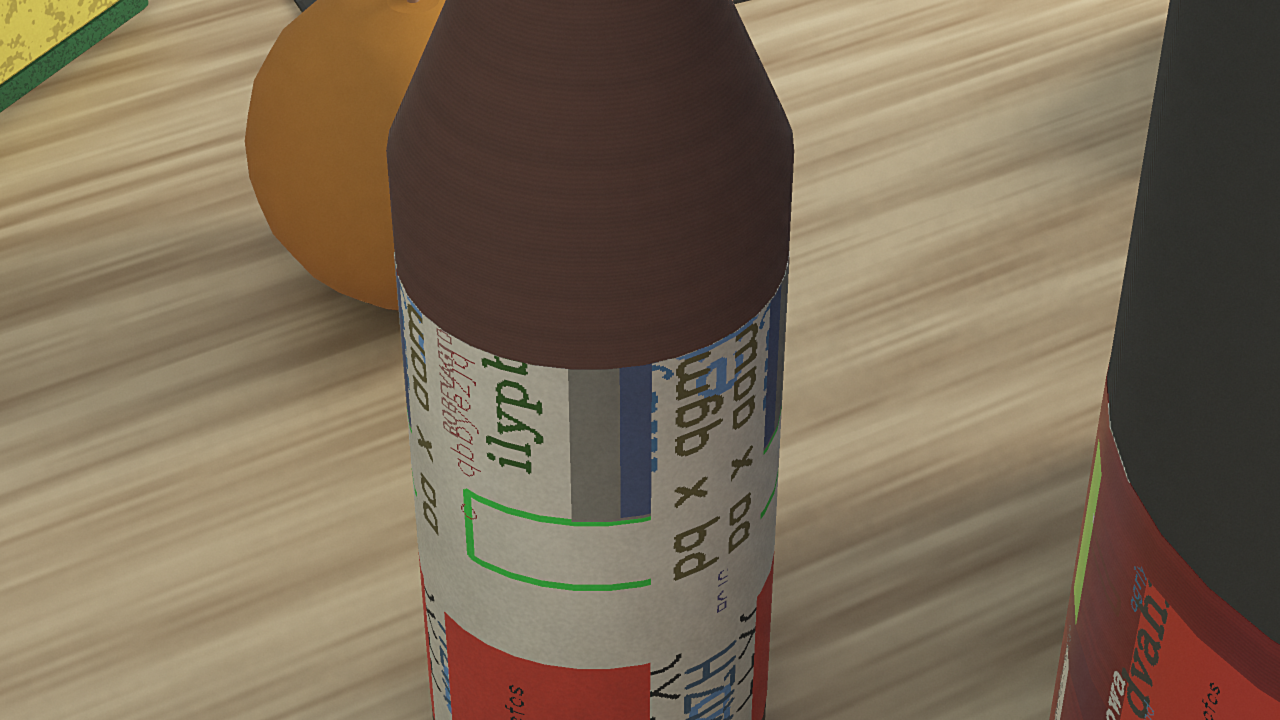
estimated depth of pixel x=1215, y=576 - 21.1 cm
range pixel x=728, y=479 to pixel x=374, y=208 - 14.1 cm
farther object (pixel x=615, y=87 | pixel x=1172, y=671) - pixel x=615, y=87
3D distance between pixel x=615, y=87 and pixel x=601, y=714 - 10.7 cm
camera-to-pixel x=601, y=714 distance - 35.5 cm
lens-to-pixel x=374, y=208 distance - 45.2 cm
